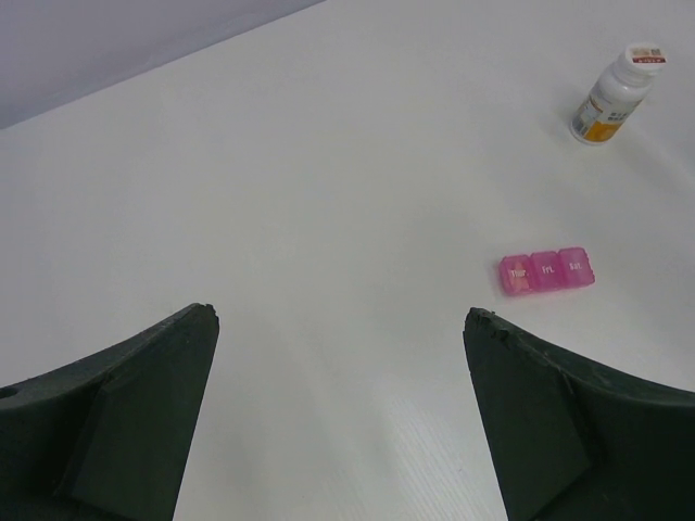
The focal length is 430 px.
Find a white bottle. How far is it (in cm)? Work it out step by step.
Position in the image: (623, 84)
Opposite edges: (599, 77), (635, 107)
Size in the image = √((635 − 599)² + (107 − 77)²) = 47 px
Real size ≈ 4.8 cm
Depth = focal length × real size ÷ size in the image = 430 × 4.8 ÷ 47 = 43.9 cm
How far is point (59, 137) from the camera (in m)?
0.53
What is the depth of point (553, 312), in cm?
42.2
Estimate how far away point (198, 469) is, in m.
0.37
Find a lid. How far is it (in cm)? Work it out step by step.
Position in the image: (643, 59)
Opposite edges: (626, 49), (660, 69)
Size in the image = √((660 − 626)² + (69 − 49)²) = 39 px
Real size ≈ 3.7 cm
Depth = focal length × real size ÷ size in the image = 430 × 3.7 ÷ 39 = 40.8 cm
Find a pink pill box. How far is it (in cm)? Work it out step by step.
Position in the image: (539, 271)
Opposite edges: (501, 277), (590, 265)
Size in the image = √((590 − 501)² + (277 − 265)²) = 90 px
Real size ≈ 8.8 cm
Depth = focal length × real size ÷ size in the image = 430 × 8.8 ÷ 90 = 42.0 cm
